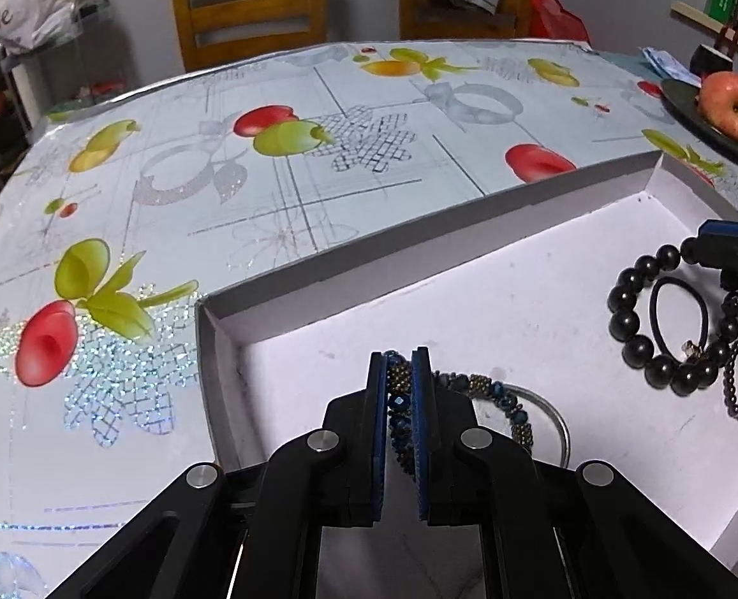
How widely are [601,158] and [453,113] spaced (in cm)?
12.9

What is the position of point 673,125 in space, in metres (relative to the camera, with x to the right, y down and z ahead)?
(0.344, -0.193, 0.314)

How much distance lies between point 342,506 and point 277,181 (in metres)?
0.208

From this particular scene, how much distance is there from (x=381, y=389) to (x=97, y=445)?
132 millimetres

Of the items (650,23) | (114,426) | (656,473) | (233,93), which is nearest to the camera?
(656,473)

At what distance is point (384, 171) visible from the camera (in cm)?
24.1

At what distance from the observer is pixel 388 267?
16.5 cm

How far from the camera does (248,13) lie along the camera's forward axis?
0.772 m

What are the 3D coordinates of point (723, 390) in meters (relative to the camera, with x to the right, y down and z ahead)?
(0.176, 0.051, 0.133)

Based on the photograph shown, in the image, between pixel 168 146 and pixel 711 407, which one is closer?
pixel 711 407

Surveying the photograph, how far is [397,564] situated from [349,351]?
8.6 centimetres

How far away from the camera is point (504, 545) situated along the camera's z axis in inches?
2.08

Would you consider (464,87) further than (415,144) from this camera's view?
Yes

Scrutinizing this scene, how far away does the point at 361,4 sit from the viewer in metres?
0.928

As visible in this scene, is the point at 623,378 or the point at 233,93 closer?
the point at 623,378

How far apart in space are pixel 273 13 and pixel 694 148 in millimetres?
967

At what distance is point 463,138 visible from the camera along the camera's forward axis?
0.873 feet

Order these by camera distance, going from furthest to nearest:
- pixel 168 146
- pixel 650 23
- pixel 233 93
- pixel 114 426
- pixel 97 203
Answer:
pixel 650 23
pixel 233 93
pixel 168 146
pixel 97 203
pixel 114 426

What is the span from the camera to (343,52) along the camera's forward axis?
1.253 ft

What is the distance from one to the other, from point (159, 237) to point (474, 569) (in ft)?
0.743

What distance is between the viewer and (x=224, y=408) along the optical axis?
12.2 cm

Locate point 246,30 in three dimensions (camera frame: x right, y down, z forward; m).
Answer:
(-0.355, -0.721, 0.854)

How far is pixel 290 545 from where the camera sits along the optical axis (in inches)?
2.17
